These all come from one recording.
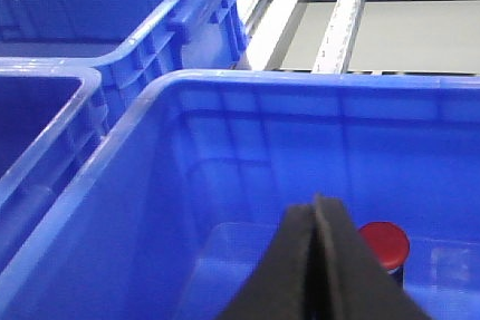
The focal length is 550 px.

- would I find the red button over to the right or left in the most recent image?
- right
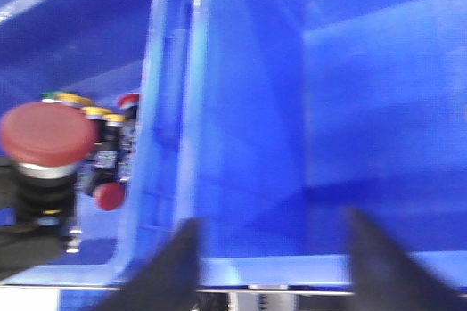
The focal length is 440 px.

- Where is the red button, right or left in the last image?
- left
